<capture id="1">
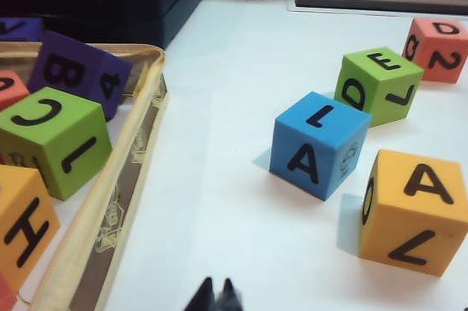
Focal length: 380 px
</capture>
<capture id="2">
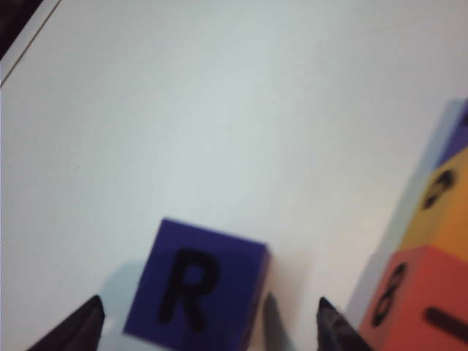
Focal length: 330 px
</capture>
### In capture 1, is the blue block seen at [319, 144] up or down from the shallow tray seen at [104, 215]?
Up

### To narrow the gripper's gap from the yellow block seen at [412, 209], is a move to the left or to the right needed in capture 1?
Right

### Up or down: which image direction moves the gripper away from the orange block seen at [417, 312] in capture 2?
Up

